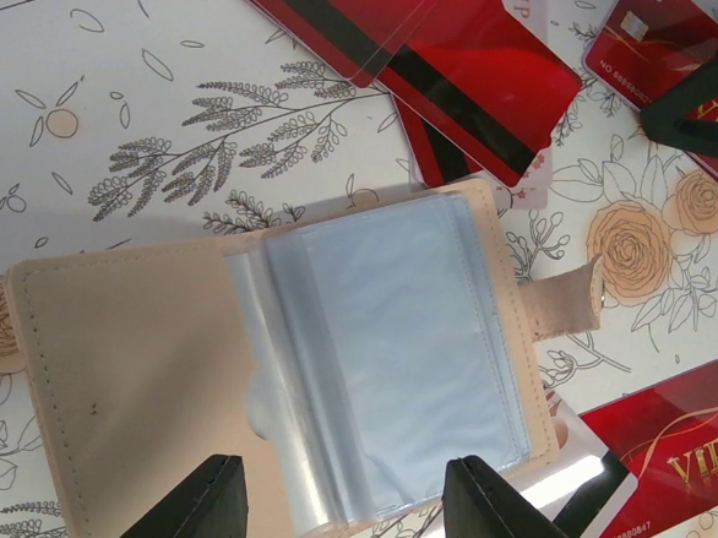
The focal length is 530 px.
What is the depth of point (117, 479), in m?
0.139
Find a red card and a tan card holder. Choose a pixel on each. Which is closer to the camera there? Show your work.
Red card: pixel (669, 428), depth ≈ 20.5 cm
Tan card holder: pixel (124, 315), depth ≈ 14.6 cm
Compare the depths: 14.6 < 20.5
Closer: tan card holder
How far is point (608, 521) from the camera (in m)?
0.196
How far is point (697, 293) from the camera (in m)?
0.211
